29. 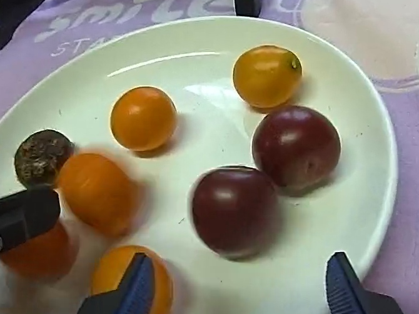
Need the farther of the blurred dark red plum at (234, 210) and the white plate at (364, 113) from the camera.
the white plate

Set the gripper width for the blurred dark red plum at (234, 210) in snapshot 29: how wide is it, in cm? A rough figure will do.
around 4 centimeters

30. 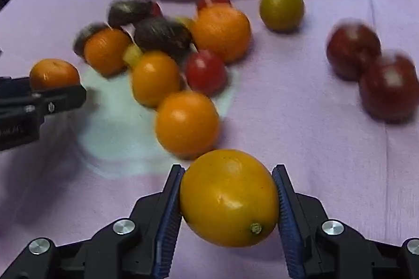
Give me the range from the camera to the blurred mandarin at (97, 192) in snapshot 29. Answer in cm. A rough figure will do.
around 17 centimeters

